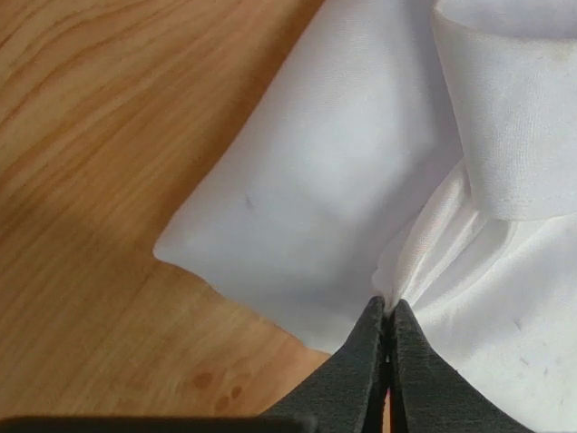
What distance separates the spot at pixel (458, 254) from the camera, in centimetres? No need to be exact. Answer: 18
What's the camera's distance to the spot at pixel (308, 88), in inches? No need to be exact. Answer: 6
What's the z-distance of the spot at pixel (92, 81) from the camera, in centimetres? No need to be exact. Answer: 14
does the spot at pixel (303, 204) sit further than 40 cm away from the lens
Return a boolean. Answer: false
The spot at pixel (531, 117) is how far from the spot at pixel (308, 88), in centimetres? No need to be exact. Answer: 6
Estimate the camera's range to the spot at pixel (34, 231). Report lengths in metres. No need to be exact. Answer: 0.15
